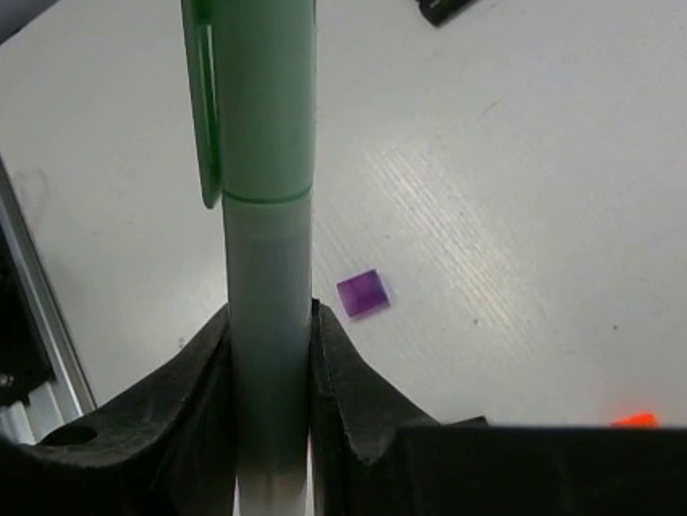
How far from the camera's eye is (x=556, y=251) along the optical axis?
445 mm

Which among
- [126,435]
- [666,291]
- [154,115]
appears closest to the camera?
[126,435]

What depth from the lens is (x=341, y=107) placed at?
51.3 centimetres

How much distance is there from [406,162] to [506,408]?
0.191 meters

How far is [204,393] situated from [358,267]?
1.261 feet

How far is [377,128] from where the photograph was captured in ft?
1.642

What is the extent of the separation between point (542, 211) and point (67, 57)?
0.467 m

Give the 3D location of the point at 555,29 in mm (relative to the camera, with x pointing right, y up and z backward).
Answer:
(160, 173, -486)

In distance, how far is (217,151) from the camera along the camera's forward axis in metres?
0.094

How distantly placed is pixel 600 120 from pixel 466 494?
0.476m

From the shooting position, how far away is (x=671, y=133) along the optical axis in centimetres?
44.7

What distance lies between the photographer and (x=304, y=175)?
0.095m

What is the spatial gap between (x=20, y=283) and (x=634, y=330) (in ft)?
1.575

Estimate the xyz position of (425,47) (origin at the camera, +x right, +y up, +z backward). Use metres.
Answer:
(0.065, 0.168, -0.509)

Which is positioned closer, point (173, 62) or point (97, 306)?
point (97, 306)

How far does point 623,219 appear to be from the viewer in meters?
0.440

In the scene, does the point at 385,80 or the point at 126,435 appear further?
the point at 385,80

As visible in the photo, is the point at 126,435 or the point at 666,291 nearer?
the point at 126,435

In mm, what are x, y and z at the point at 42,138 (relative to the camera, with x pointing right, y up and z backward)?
(-287, 114, -582)

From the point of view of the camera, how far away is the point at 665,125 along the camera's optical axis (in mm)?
449

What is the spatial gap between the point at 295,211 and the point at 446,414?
14.32 inches

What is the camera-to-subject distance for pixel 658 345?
0.416 metres

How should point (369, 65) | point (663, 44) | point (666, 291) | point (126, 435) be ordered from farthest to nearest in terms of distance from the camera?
point (369, 65) > point (663, 44) > point (666, 291) > point (126, 435)
